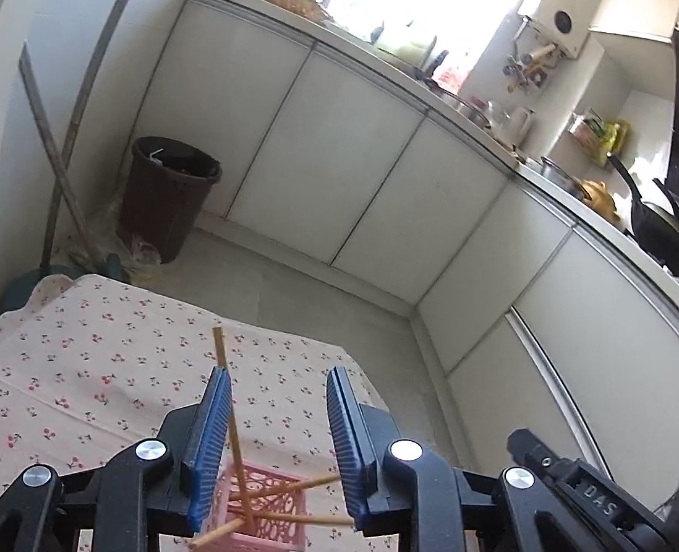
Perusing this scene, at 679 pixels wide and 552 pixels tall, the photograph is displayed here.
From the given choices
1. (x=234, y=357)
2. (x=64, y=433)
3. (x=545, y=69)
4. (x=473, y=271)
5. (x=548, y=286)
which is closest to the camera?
(x=64, y=433)

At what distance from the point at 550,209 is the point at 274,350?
93.9cm

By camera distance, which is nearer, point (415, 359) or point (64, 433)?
point (64, 433)

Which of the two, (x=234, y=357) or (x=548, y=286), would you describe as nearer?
(x=234, y=357)

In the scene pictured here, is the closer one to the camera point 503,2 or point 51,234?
point 51,234

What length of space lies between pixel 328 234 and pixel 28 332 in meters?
1.035

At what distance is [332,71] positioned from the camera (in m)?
1.006

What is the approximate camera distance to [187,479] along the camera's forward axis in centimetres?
6.9

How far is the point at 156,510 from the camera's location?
5.9 centimetres

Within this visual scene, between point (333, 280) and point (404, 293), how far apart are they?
11.58 inches

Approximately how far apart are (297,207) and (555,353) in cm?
89.3

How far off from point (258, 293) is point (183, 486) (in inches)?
44.11

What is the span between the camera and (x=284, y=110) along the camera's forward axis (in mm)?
1051

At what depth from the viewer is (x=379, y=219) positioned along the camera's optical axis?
1292 mm

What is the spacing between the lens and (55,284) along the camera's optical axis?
1.704ft

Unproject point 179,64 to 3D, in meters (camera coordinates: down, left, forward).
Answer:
(-0.629, 0.445, 0.921)

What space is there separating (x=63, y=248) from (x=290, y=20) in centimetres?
87.4

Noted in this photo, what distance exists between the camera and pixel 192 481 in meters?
0.069

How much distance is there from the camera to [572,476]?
12.8cm

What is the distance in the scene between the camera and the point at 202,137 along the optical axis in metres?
1.057

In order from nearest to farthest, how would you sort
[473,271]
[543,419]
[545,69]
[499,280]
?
[543,419]
[499,280]
[473,271]
[545,69]

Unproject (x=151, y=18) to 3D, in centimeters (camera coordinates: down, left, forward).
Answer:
(-63.5, 42.5, 68.8)

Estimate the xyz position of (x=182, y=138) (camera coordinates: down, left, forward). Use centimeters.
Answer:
(-42.9, 47.0, 104.7)
